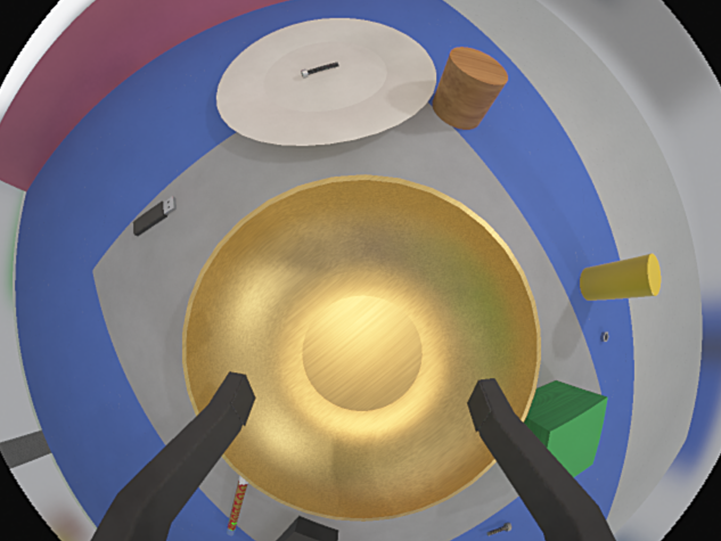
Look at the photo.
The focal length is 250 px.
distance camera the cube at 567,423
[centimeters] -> 9.4 cm
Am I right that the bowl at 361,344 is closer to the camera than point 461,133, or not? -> yes
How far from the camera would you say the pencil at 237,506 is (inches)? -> 5.1 in
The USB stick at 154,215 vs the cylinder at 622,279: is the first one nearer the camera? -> no
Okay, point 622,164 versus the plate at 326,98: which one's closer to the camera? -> the plate at 326,98
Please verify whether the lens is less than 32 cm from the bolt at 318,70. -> yes
